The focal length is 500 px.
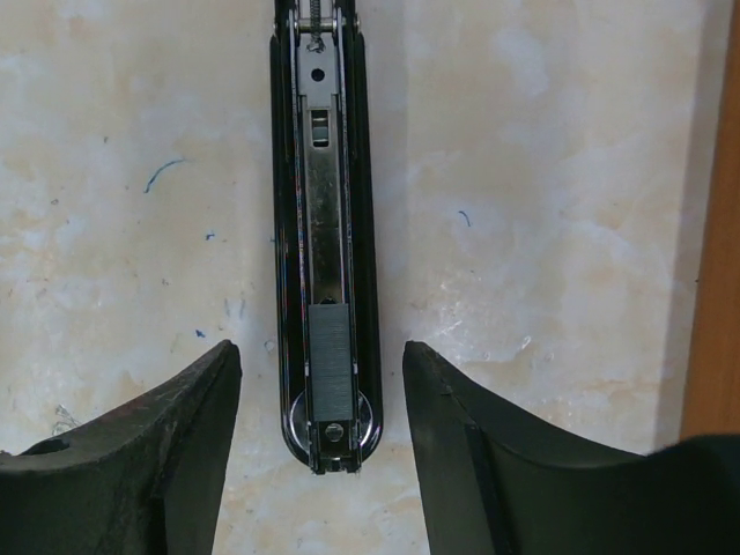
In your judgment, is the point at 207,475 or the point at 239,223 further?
the point at 239,223

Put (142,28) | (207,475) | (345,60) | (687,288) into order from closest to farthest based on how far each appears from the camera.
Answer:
1. (207,475)
2. (345,60)
3. (142,28)
4. (687,288)

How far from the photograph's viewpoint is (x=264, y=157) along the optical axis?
0.17 m

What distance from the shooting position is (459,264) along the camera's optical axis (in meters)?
0.18

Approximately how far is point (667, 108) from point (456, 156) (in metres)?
0.08

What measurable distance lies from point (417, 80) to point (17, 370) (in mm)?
178

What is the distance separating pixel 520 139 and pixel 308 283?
0.09 meters

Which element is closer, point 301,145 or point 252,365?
point 301,145

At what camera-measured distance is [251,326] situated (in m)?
0.18

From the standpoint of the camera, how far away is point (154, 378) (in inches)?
6.98

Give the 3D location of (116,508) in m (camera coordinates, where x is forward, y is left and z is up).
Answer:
(0.058, 0.031, -0.028)

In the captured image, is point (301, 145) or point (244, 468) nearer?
point (301, 145)

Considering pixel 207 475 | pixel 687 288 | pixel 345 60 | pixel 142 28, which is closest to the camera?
pixel 207 475

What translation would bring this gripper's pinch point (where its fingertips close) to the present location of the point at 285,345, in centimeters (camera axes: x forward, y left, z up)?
(2.2, 1.6, -0.2)

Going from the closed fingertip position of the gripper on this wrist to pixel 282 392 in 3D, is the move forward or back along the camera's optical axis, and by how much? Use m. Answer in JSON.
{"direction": "forward", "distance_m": 0.027}

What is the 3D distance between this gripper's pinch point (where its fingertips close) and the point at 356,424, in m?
0.03

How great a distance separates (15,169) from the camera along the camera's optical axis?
0.17 m

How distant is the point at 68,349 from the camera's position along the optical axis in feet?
0.57

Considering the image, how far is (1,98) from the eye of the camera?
16.6 centimetres

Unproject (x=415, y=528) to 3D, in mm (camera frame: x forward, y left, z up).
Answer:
(189, -17, -95)

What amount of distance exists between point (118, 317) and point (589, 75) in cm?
18.7

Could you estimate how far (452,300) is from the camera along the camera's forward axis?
182mm

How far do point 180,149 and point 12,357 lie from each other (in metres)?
0.10

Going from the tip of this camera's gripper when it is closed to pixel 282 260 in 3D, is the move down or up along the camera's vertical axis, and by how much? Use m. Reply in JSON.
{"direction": "up", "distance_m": 0.027}

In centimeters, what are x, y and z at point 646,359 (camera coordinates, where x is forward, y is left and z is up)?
(18.9, -10.1, -3.0)

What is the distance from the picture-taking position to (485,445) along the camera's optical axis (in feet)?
0.25

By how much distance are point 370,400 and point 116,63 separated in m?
0.14
